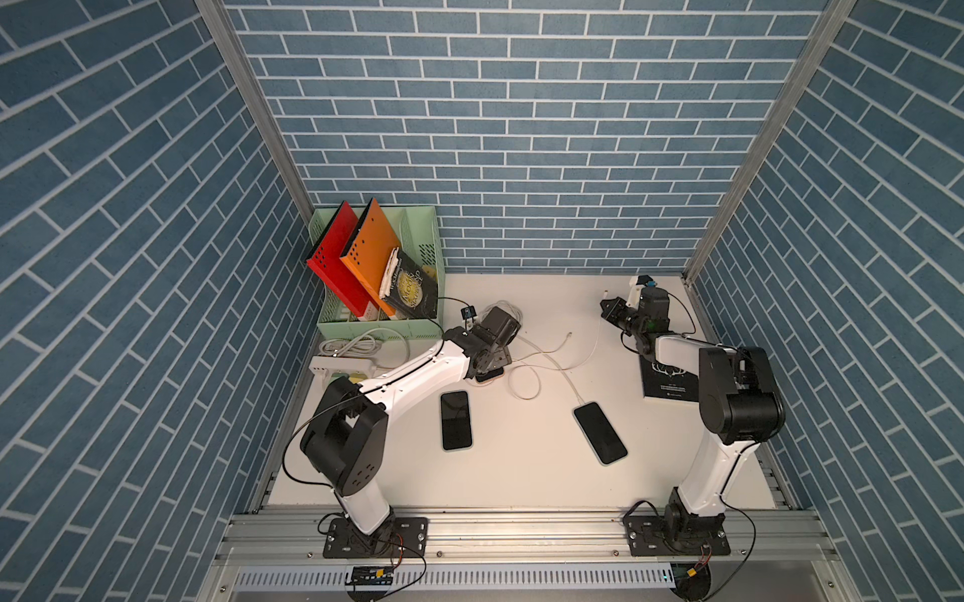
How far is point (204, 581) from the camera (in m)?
0.71
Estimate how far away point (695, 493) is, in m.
0.63
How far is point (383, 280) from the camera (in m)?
0.93
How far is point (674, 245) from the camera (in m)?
1.19
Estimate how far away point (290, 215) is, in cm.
100.1
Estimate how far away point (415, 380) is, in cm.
52.6
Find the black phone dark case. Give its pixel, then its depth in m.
(593, 422), 0.907 m
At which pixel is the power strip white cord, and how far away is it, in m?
(354, 344), 1.009 m
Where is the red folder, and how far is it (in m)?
(326, 258), 0.876 m
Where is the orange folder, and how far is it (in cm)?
(369, 254), 95.4 cm
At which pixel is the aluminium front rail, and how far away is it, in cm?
(453, 538), 76.5 cm
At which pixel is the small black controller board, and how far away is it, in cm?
(361, 576), 73.8 cm
